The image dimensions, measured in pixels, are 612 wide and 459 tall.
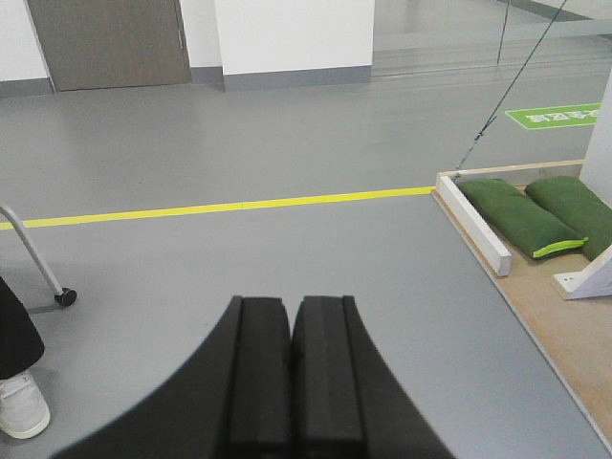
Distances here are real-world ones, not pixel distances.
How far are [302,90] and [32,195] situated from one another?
168.4 centimetres

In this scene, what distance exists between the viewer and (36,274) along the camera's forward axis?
1.559 m

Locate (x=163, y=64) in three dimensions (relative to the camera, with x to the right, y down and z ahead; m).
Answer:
(-0.868, -0.962, 3.166)

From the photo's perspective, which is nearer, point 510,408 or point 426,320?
point 510,408

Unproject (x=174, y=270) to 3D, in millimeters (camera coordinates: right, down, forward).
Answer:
(-389, 202, 1540)

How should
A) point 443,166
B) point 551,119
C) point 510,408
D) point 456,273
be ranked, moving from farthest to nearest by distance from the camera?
point 551,119 → point 443,166 → point 456,273 → point 510,408

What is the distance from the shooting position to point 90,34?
303.5 centimetres

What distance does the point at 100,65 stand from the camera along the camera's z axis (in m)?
3.140

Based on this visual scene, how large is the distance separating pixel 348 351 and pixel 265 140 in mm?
2330

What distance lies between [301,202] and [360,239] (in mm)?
337

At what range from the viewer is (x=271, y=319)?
0.392 ft

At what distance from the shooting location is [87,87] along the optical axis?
10.517ft

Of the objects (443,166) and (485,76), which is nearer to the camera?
(443,166)

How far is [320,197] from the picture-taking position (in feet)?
6.175

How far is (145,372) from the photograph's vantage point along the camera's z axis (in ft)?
3.940

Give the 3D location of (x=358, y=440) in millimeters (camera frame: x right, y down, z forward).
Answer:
(11, 40, 81)

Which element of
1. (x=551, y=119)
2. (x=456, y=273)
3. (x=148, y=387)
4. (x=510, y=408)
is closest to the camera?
(x=510, y=408)

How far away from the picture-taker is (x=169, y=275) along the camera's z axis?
1517 millimetres

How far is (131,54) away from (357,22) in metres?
1.476

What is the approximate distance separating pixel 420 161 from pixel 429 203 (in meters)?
0.378

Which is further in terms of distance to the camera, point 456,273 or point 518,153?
point 518,153

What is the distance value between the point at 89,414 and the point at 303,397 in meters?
1.210

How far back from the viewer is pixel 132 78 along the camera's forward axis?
319.9 cm
